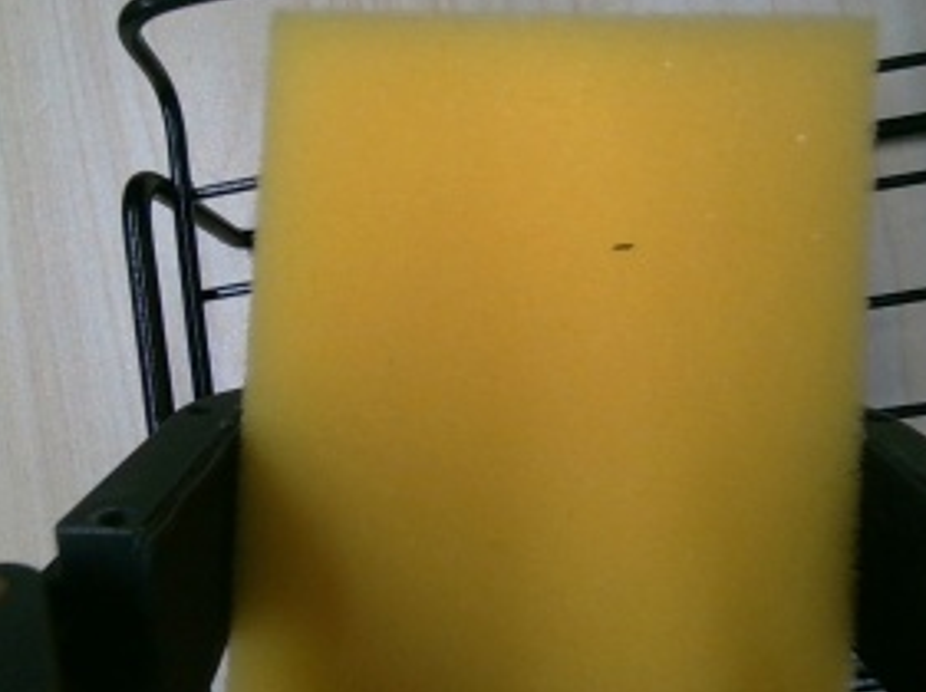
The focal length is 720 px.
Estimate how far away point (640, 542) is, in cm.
6.6
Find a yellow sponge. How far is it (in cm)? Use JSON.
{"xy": [548, 390], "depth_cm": 6.7}
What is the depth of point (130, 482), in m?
0.07
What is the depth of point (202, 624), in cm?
7.0
